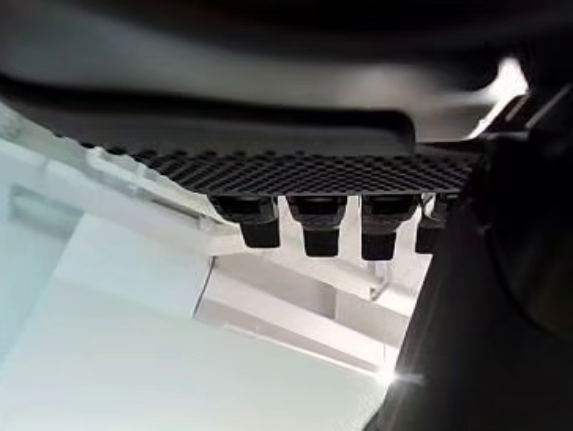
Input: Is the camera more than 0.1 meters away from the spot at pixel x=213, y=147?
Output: no
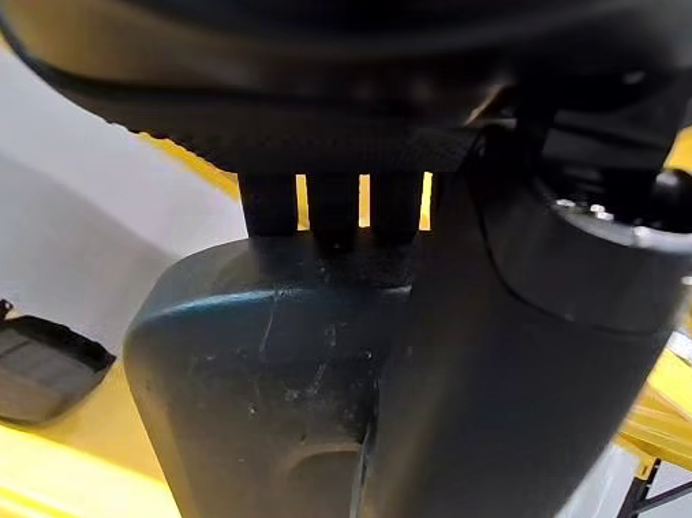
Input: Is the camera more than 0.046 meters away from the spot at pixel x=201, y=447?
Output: yes
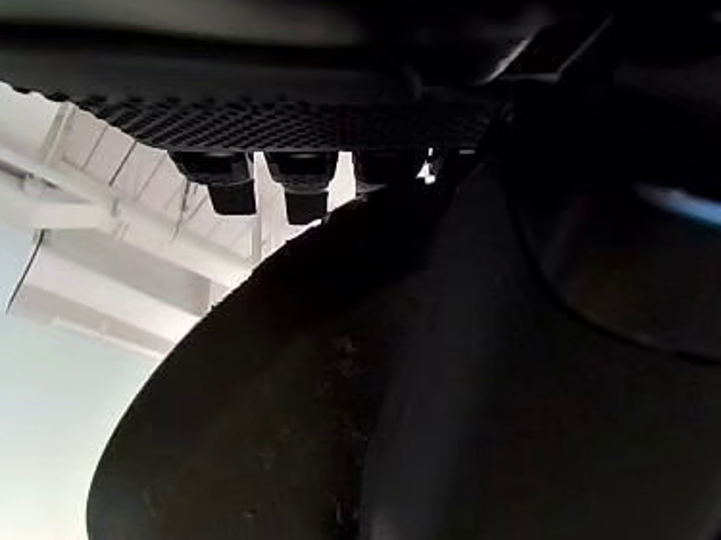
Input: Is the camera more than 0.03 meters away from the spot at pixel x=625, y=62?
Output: yes
